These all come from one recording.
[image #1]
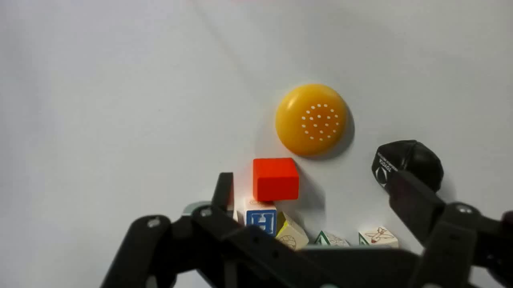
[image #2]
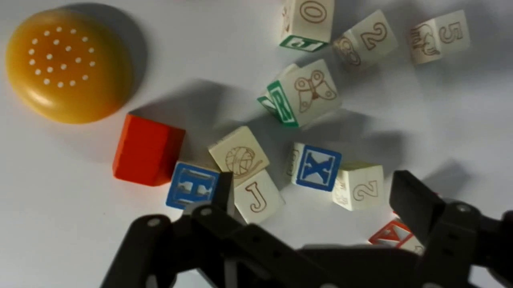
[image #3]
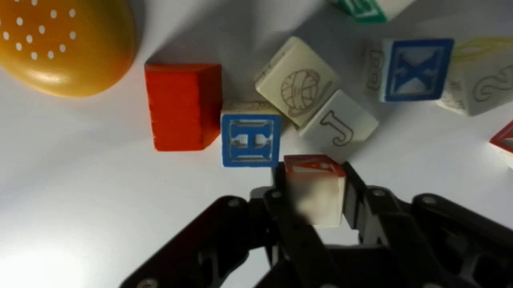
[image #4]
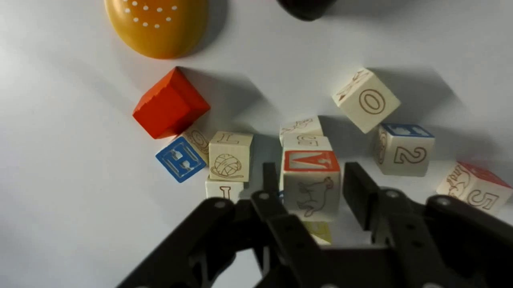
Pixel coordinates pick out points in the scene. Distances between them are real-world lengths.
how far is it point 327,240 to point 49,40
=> around 0.271 metres
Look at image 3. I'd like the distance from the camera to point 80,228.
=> around 0.198 metres
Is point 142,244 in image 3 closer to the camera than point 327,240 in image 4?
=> yes
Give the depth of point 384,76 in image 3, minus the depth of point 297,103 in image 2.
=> -0.024 metres
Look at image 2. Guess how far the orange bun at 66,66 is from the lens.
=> around 0.177 metres
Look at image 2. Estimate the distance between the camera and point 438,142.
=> around 0.267 metres
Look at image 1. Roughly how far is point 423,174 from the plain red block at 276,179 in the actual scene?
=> around 0.131 metres
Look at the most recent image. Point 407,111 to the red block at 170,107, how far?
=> around 0.177 metres
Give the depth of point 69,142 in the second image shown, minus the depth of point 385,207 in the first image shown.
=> -0.130 metres
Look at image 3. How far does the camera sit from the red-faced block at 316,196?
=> around 0.149 metres
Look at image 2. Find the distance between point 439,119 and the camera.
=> around 0.265 metres
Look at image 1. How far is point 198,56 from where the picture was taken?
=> around 0.266 metres
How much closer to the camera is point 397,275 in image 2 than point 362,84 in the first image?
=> 0.205 metres
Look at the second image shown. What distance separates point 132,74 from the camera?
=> around 0.200 metres
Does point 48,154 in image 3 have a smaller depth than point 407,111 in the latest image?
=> yes
